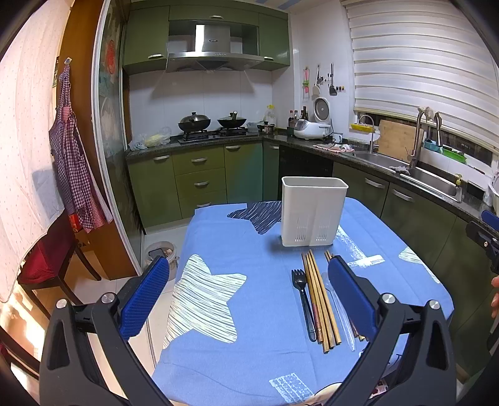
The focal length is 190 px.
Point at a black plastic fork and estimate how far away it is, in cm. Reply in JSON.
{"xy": [304, 304], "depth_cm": 29.9}
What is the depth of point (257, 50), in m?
1.53
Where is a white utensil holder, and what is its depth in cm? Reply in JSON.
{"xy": [313, 215], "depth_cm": 40.6}
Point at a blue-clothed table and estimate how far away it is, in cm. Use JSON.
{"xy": [249, 368], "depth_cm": 19.8}
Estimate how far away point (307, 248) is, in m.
0.44
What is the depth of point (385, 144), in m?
1.12
